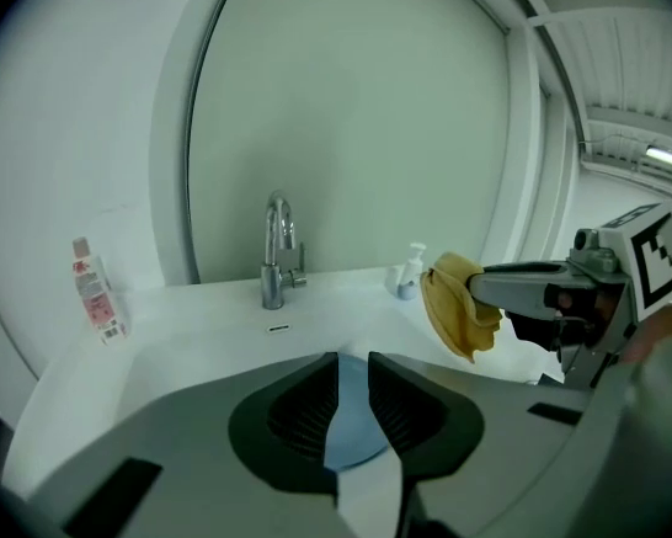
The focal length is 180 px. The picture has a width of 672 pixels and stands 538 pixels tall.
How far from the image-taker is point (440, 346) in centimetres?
41.6

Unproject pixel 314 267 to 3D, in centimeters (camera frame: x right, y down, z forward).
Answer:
(-7.8, -0.4, 67.2)

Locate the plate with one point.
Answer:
(351, 417)

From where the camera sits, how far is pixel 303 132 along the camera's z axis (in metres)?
0.479

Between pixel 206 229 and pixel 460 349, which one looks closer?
pixel 460 349

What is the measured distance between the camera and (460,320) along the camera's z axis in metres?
0.149

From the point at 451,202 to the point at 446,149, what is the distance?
26.0cm

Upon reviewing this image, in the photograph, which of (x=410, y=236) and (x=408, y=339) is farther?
(x=410, y=236)

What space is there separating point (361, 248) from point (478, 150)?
0.864 m

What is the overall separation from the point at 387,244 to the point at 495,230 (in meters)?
0.912

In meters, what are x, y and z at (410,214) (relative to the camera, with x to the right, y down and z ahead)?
(0.316, -0.231, 0.733)

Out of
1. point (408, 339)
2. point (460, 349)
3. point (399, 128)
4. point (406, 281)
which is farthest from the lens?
point (399, 128)

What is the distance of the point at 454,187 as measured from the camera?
0.765m

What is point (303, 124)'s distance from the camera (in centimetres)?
47.0

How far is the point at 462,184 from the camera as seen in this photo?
774mm

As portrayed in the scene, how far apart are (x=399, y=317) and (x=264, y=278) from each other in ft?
1.154

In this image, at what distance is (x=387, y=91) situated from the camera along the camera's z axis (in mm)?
488

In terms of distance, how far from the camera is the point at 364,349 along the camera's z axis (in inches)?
19.19
